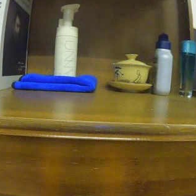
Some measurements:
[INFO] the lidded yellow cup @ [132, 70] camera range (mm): 374
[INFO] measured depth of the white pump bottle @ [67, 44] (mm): 369
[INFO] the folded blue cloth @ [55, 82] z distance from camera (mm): 336
